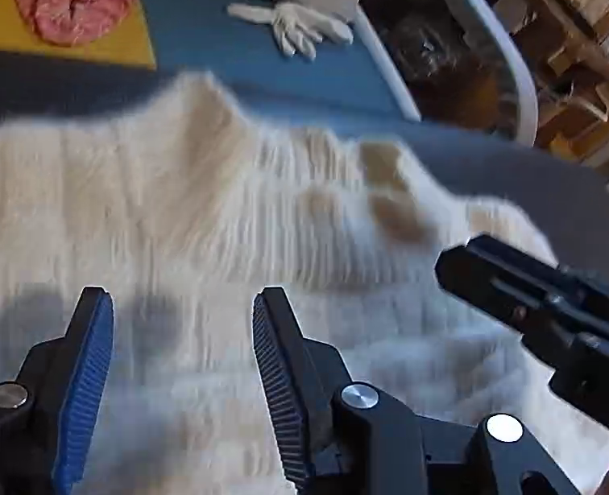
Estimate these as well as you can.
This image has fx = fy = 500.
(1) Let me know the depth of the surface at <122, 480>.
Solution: ~117 mm
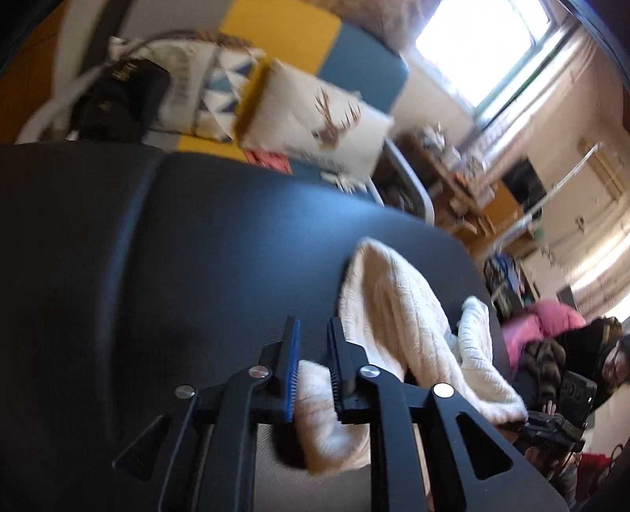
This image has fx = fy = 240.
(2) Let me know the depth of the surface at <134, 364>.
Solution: ~164 mm
